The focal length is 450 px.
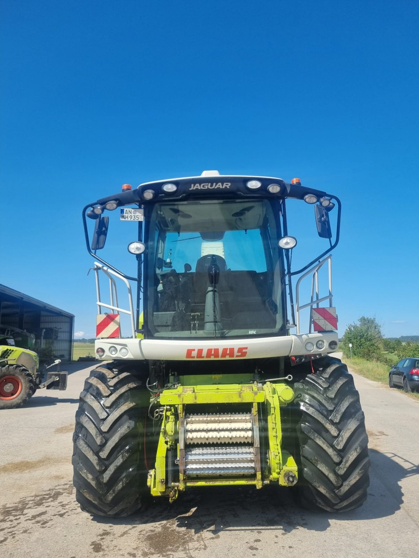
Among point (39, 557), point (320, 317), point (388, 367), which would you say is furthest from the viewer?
point (388, 367)

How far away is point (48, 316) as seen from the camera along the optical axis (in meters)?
36.1

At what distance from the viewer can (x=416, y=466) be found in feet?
20.8

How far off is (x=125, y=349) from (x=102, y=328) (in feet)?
1.32

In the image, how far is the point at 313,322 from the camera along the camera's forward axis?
14.8ft

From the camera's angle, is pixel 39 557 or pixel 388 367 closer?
pixel 39 557

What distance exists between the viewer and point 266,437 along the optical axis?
3.84 meters

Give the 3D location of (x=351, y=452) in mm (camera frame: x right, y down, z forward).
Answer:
(1208, 1482, 3871)

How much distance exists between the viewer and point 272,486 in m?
5.12

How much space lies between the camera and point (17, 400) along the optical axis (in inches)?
504

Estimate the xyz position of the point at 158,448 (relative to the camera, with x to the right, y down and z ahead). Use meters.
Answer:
(-0.42, 1.41, 3.77)

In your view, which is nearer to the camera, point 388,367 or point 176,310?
point 176,310

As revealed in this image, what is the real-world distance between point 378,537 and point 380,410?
9856mm

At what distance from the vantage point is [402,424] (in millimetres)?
10195

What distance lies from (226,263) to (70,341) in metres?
38.2

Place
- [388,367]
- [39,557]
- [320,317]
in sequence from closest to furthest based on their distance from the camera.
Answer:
[39,557] < [320,317] < [388,367]

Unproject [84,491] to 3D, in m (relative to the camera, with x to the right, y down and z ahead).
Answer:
(-1.07, 1.82, 3.89)

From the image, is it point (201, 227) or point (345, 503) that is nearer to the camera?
point (345, 503)

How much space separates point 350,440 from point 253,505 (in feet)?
4.15

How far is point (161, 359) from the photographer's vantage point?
14.2ft

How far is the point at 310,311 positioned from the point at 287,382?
787 mm

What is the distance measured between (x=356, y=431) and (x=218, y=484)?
1278mm

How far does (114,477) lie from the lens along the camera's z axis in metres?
3.86
